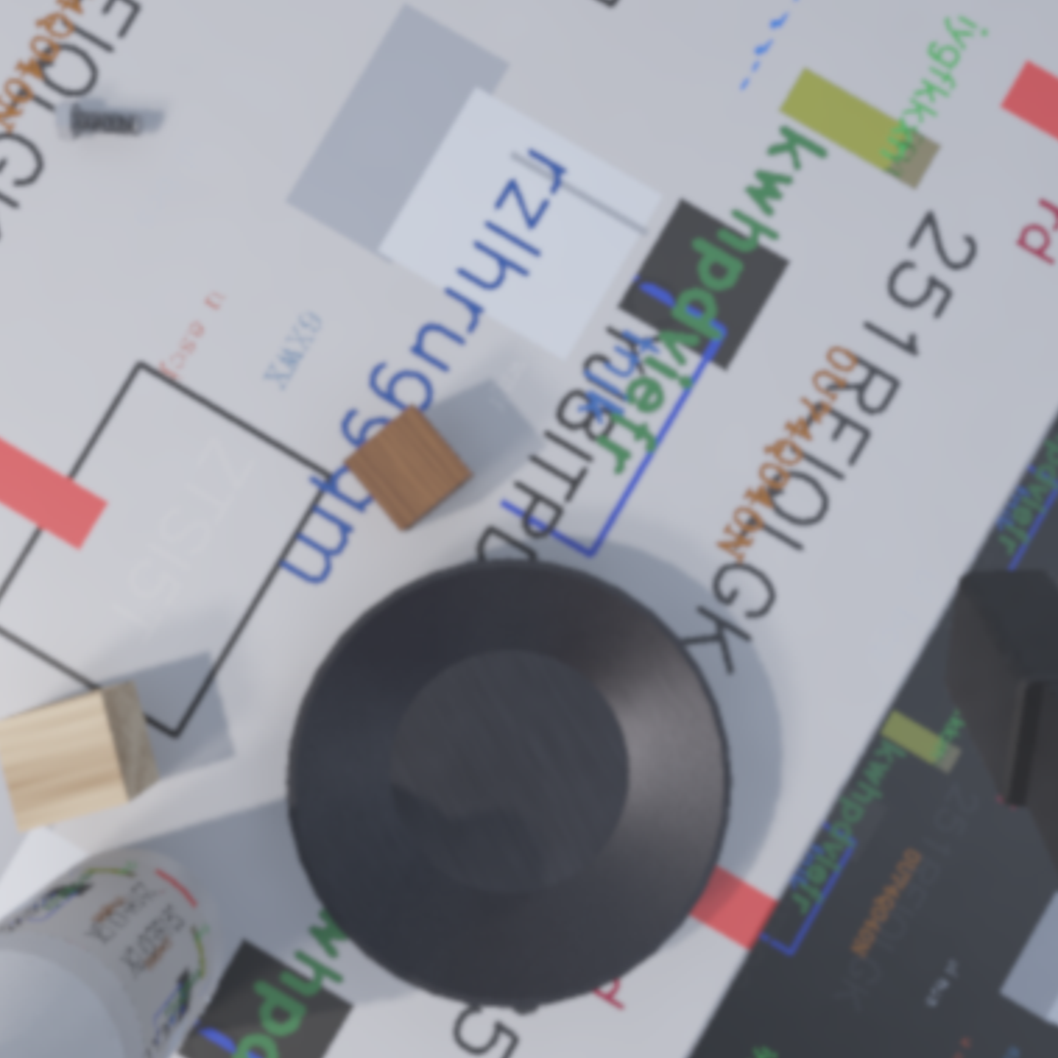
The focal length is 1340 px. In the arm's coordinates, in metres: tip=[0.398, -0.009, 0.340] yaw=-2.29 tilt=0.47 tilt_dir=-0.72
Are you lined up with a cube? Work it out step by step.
Cube: pixel (76, 755)
Where the gripper would land: (513, 554)
Gap right in the image ≈ -0.141 m
Gap up in the image ≈ -0.062 m
Image right, in the arm's axes = (cos(yaw), sin(yaw)) = (cos(-2.29), sin(-2.29)) = (-0.659, -0.752)
Image up, in the arm's axes = (-sin(yaw), cos(yaw)) = (0.752, -0.659)
Move = gap right × image right + gap up × image up = -0.141 × (-0.659, -0.752) + (-0.062) × (0.752, -0.659) = (0.046, 0.147) m
Goal = tip + move = (0.398, -0.009) + (0.046, 0.147) = (0.444, 0.138) m
Length of the move = √(0.046² + 0.147²) = 0.154 m
Lined up (within 0.02 m)? 0.154 ≥ 0.02, so no
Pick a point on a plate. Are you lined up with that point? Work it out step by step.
Plate: pixel (509, 783)
Where the gripper would land: (513, 554)
Gap right in the image ≈ -0.002 m
Gap up in the image ≈ -0.079 m
Image right, in the arm's axes = (cos(yaw), sin(yaw)) = (cos(-2.29), sin(-2.29)) = (-0.659, -0.752)
Image up, in the arm's axes = (-sin(yaw), cos(yaw)) = (0.752, -0.659)
Move = gap right × image right + gap up × image up = -0.002 × (-0.659, -0.752) + (-0.079) × (0.752, -0.659) = (-0.058, 0.054) m
Goal = tip + move = (0.398, -0.009) + (-0.058, 0.054) = (0.340, 0.045) m
Length of the move = √((-0.058)² + 0.054²) = 0.079 m
Lined up (within 0.02 m)? 0.079 ≥ 0.02, so no
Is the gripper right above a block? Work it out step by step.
Block: pixel (408, 467)
Where the gripper would land: (513, 554)
Gap right in the image ≈ -0.034 m
Gap up in the image ≈ 0.029 m
Image right, in the arm's axes = (cos(yaw), sin(yaw)) = (cos(-2.29), sin(-2.29)) = (-0.659, -0.752)
Image up, in the arm's axes = (-sin(yaw), cos(yaw)) = (0.752, -0.659)
Move = gap right × image right + gap up × image up = -0.034 × (-0.659, -0.752) + 0.029 × (0.752, -0.659) = (0.044, 0.006) m
Goal = tip + move = (0.398, -0.009) + (0.044, 0.006) = (0.442, -0.003) m
Length of the move = √(0.044² + 0.006²) = 0.044 m
Lined up (within 0.02 m)? 0.044 ≥ 0.02, so no
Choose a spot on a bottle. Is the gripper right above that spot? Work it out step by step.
Bottle: pixel (57, 1003)
Where the gripper would land: (513, 554)
Gap right in the image ≈ -0.117 m
Gap up in the image ≈ -0.112 m
Image right, in the arm's axes = (cos(yaw), sin(yaw)) = (cos(-2.29), sin(-2.29)) = (-0.659, -0.752)
Image up, in the arm's axes = (-sin(yaw), cos(yaw)) = (0.752, -0.659)
Move = gap right × image right + gap up × image up = -0.117 × (-0.659, -0.752) + (-0.112) × (0.752, -0.659) = (-0.007, 0.162) m
Goal = tip + move = (0.398, -0.009) + (-0.007, 0.162) = (0.391, 0.153) m
Length of the move = √((-0.007)² + 0.162²) = 0.162 m
Lined up (within 0.02 m)? 0.162 ≥ 0.02, so no
